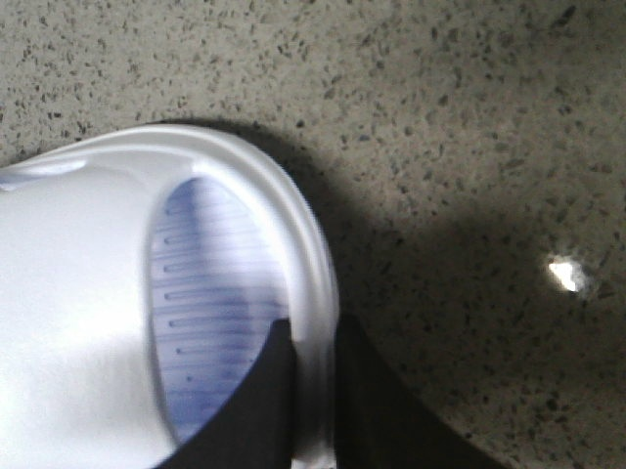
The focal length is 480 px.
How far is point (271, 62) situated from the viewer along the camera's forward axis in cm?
13.8

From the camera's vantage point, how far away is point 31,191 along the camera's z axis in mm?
150

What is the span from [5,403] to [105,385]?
41 mm

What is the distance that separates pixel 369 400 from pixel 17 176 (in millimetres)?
143

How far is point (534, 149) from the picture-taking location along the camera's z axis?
0.384ft

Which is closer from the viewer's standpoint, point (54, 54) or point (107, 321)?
point (107, 321)

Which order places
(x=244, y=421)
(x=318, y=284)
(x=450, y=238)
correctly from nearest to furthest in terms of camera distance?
(x=244, y=421)
(x=318, y=284)
(x=450, y=238)

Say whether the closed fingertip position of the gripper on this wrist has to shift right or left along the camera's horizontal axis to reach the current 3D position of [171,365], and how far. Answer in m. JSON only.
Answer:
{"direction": "left", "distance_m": 0.043}

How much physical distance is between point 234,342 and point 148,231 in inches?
1.52

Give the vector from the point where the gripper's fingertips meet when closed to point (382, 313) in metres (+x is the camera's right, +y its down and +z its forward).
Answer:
(0.018, -0.007, 0.016)

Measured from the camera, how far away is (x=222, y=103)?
14.5 cm

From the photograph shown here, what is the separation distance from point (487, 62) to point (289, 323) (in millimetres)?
80

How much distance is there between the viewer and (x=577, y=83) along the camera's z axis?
0.11 m

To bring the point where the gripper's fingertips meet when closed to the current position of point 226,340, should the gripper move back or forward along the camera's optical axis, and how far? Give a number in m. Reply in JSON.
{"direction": "forward", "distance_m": 0.018}

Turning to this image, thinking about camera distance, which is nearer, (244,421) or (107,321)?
(244,421)

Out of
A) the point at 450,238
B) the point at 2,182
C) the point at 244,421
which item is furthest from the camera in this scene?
the point at 2,182

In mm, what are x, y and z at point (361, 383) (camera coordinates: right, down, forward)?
(8, 27, 83)

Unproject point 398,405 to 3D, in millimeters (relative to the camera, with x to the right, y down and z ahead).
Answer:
(13, 29, 76)

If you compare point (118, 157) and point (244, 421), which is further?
point (118, 157)

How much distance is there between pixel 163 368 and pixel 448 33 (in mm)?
120

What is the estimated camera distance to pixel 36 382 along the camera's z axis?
0.14 meters

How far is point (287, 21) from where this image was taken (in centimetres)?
13.6

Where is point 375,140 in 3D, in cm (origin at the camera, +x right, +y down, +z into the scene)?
(1.6, -2.3, 13.0)

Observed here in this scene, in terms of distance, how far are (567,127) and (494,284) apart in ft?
0.14

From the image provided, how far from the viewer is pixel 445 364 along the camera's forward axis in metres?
0.13

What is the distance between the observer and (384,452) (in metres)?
0.06

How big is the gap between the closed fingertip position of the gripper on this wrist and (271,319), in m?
0.02
